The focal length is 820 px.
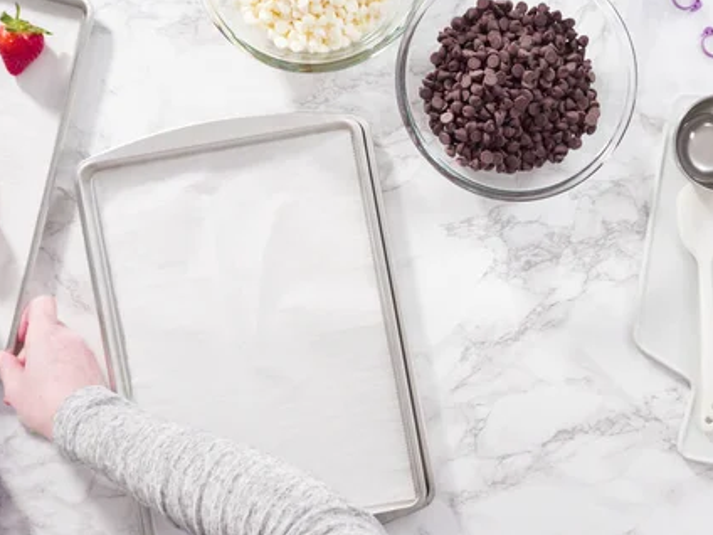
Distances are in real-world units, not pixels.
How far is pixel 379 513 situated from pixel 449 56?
1.85ft

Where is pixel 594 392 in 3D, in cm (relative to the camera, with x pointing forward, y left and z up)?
(104, -31, -16)

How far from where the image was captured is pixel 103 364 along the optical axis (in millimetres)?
1096

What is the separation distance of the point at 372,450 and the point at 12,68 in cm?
65

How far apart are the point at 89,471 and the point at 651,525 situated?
0.73 metres

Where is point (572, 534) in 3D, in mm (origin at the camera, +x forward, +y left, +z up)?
(1046, -279, -345)

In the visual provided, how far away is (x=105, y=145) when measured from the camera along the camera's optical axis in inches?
42.7

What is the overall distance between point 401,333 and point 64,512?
504 mm

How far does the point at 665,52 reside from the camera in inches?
40.2

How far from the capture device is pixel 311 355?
3.36 ft

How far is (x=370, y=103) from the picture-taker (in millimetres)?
1053

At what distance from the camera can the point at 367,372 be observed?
1021mm

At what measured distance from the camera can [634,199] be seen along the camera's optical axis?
1029mm

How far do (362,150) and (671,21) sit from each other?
0.43 meters

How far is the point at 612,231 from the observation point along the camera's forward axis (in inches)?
40.6

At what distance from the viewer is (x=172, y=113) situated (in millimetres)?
1073

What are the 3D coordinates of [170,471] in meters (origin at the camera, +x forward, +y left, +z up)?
(0.86, 0.19, -0.21)

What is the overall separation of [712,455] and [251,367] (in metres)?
0.59
